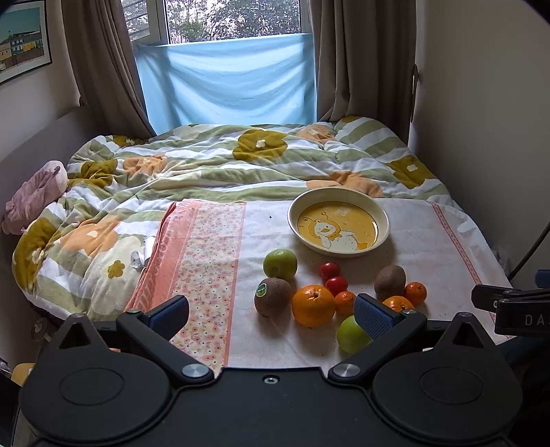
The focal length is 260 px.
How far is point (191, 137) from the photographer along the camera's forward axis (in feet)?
4.307

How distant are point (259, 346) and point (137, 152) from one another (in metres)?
1.288

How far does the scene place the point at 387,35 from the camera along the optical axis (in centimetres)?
99.8

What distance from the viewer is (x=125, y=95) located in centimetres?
124.3

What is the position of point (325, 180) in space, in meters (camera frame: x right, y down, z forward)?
(0.213, -0.230, 0.983)

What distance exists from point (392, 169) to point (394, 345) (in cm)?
109.6

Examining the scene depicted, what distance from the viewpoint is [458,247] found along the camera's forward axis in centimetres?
44.0

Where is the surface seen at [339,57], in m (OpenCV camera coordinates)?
(0.361, -0.954, 1.065)

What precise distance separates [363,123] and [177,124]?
122.0 centimetres

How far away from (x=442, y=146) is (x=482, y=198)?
0.401 metres

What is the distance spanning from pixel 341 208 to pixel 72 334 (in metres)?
0.528

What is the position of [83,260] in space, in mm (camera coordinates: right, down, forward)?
(-632, 71, 694)

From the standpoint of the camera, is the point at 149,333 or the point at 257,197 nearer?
the point at 149,333

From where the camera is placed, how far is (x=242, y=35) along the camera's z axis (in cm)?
122.5

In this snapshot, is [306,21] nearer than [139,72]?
Yes

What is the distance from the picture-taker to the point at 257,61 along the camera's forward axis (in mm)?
1334

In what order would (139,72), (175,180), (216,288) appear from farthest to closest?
(139,72) → (175,180) → (216,288)

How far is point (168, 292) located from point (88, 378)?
1.268 ft

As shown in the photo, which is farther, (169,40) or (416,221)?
(169,40)

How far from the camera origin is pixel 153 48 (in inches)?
46.97

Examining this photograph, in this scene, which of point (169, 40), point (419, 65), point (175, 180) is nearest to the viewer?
point (175, 180)

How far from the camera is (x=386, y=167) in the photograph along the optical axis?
3.299 ft

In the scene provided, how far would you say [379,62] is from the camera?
1128 millimetres
